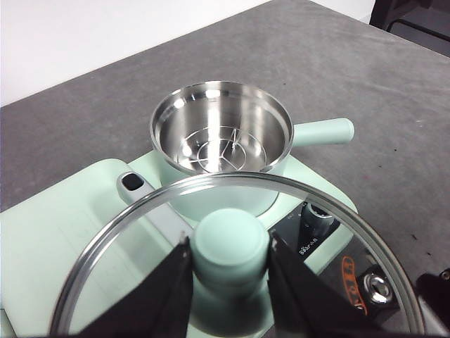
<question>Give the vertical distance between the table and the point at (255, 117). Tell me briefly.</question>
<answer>Its height is 0.116 meters.</answer>
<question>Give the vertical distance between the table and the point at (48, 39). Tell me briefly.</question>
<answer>Its height is 0.085 meters.</answer>
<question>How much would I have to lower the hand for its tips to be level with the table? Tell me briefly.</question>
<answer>The drop is 0.259 meters.</answer>
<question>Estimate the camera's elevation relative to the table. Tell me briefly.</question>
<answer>The camera is at 0.371 meters.</answer>
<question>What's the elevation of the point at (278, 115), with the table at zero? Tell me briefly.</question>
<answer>It's 0.139 meters up.</answer>
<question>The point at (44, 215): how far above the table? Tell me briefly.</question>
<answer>Its height is 0.085 meters.</answer>
